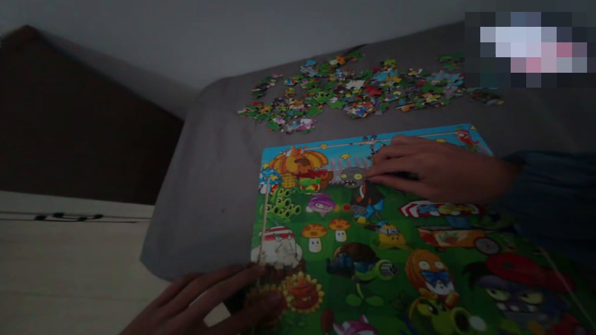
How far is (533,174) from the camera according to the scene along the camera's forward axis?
0.442 feet

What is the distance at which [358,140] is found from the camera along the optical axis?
27.4cm

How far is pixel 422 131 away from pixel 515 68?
0.200m

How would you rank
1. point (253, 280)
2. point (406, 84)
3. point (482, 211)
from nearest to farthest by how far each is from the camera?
point (482, 211), point (253, 280), point (406, 84)

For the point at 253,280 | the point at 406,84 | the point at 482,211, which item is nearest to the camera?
the point at 482,211

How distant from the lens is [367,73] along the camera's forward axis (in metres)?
0.321

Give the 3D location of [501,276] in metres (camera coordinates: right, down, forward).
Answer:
(0.178, 0.126, 0.168)

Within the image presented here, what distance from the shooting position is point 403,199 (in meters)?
0.222

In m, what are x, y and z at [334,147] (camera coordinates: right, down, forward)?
(0.055, -0.041, 0.282)

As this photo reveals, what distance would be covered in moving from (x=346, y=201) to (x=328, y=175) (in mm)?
51

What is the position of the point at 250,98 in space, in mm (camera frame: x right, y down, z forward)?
(-97, -190, 387)

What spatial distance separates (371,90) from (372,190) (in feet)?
0.734

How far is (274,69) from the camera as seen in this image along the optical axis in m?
0.396

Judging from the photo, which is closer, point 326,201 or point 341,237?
point 341,237

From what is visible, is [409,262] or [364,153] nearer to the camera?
[409,262]

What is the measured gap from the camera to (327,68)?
35.7 cm

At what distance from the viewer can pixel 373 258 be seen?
205 millimetres

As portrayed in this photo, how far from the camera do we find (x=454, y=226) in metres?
0.195

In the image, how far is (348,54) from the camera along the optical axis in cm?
35.5

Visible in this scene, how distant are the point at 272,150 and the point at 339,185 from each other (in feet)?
0.440

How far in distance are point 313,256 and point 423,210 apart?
14.1cm

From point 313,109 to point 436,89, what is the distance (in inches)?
7.62

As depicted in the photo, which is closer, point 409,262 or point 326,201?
point 409,262
